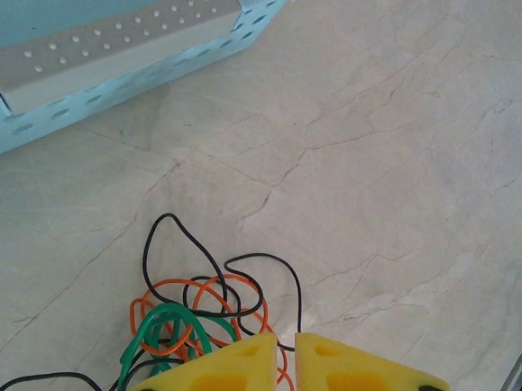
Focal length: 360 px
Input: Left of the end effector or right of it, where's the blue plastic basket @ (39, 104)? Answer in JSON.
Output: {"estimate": "left"}
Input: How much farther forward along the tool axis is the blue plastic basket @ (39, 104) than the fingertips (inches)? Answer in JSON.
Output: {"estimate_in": 1.4}
